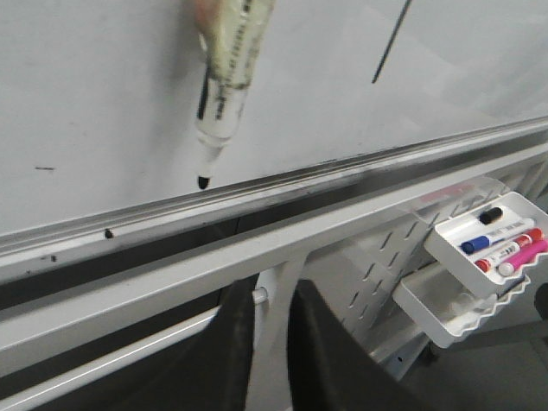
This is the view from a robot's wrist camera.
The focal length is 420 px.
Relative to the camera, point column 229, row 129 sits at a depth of 0.147 meters.
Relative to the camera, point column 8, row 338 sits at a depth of 0.175 meters.
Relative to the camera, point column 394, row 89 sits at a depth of 0.237 meters.
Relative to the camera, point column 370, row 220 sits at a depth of 0.321 meters.
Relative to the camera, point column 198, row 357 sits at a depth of 0.077 meters.
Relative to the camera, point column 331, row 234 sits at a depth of 0.294 meters.
